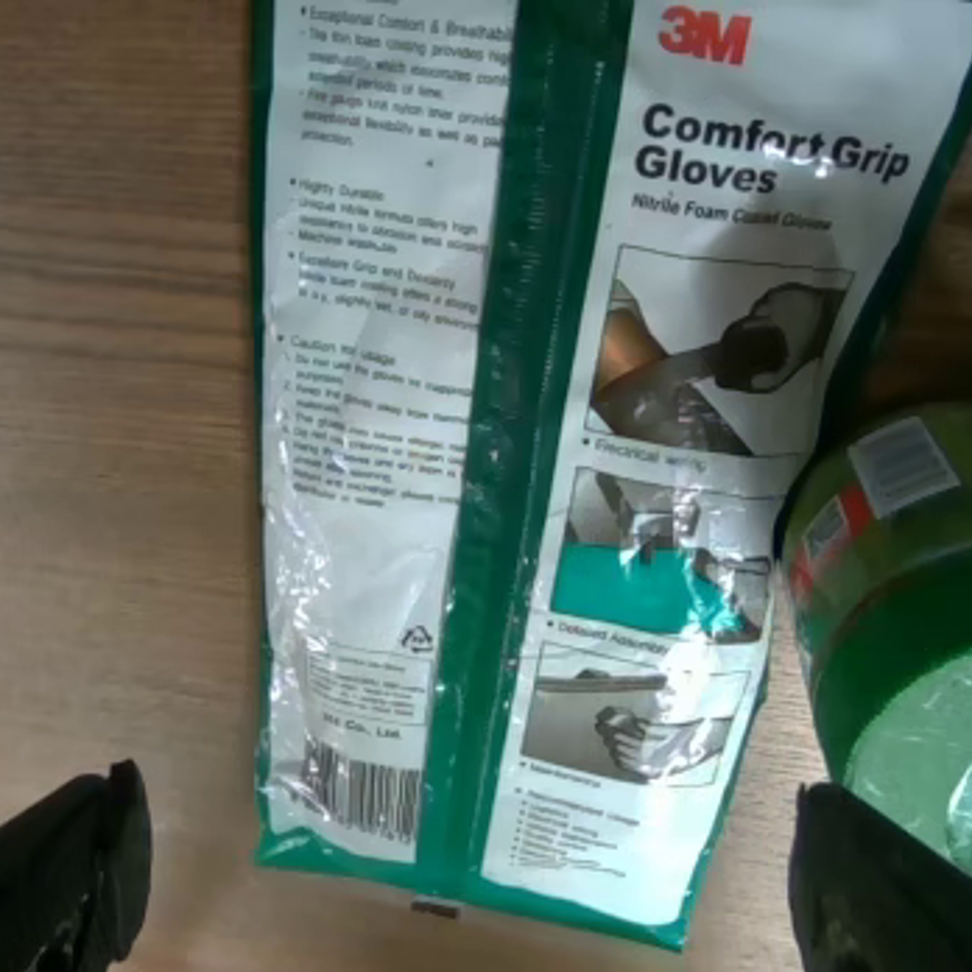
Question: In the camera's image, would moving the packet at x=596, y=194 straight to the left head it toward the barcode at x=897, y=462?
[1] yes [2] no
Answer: 2

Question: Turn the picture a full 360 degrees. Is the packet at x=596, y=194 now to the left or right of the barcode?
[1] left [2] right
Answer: 1

